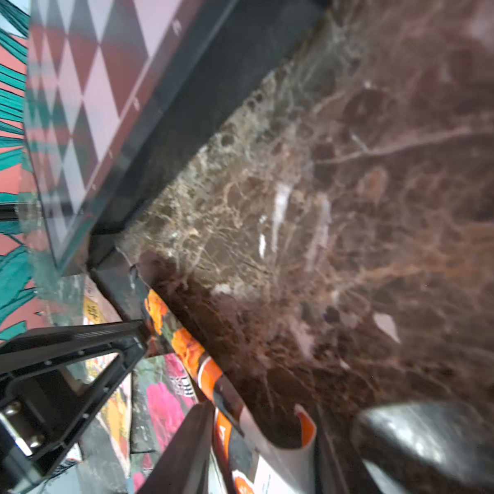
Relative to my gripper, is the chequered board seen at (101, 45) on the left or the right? left
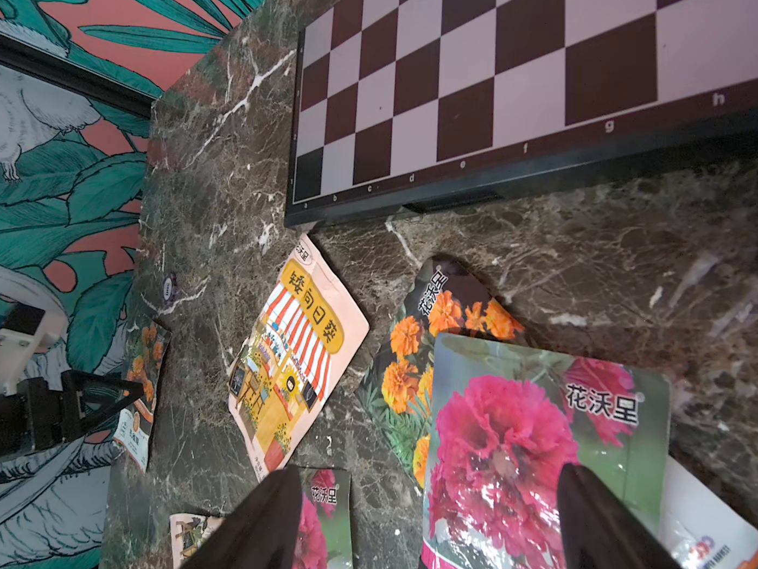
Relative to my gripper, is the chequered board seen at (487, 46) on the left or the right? right
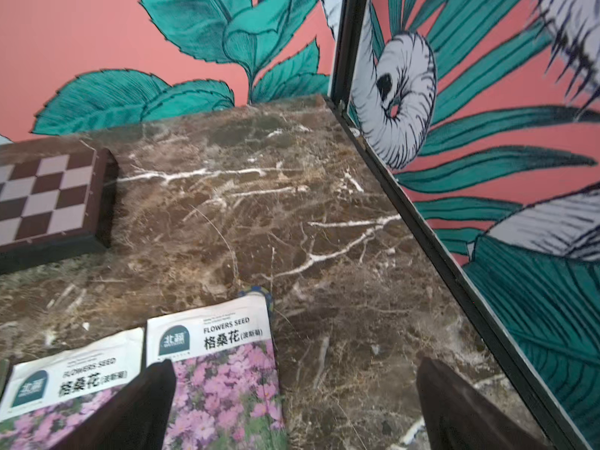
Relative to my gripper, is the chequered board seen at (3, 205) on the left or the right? left
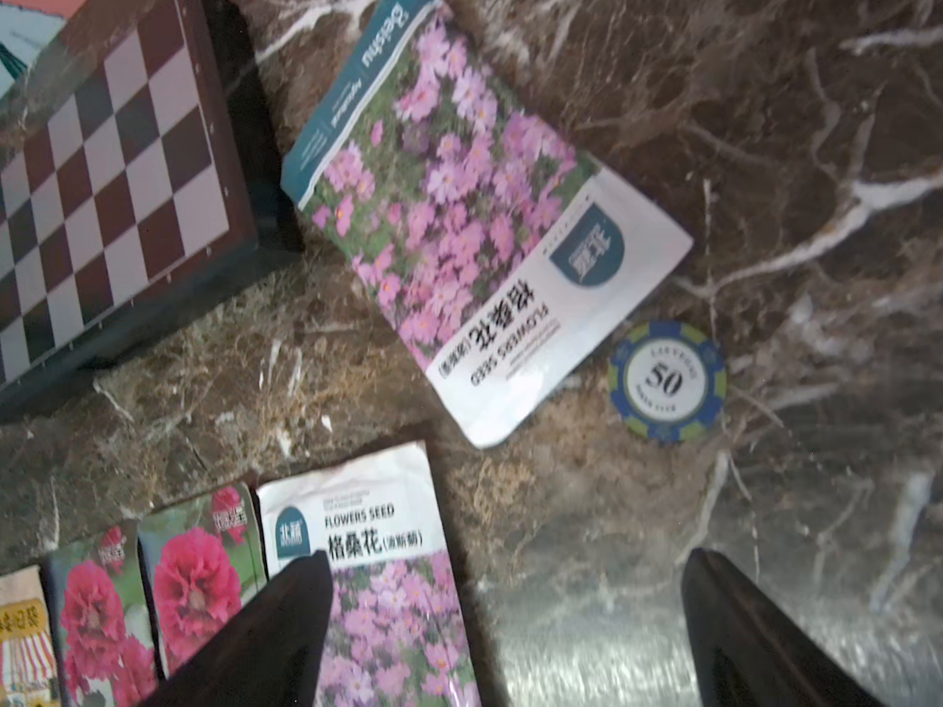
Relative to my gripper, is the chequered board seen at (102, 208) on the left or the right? left
